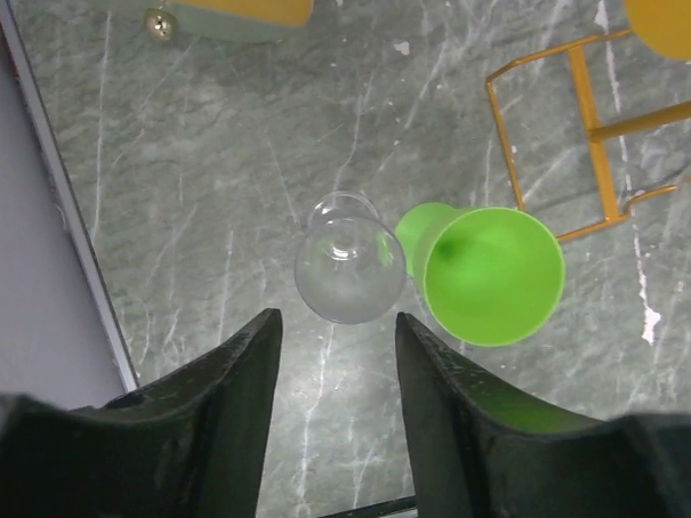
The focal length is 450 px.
Operator: Find the distance between the spot at (137,51) and the camera.
Robot: Estimated at 39.0cm.
Operator: how far the table seen at (206,156) from the spot at (466,23)
Not visible? Then just say unknown.
Robot: I get 26.0cm.
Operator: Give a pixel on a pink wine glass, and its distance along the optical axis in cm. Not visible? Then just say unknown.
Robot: unknown
Operator: distance from the spot at (471,162) to the spot at (99,138)?
Robot: It comes to 33.9cm.
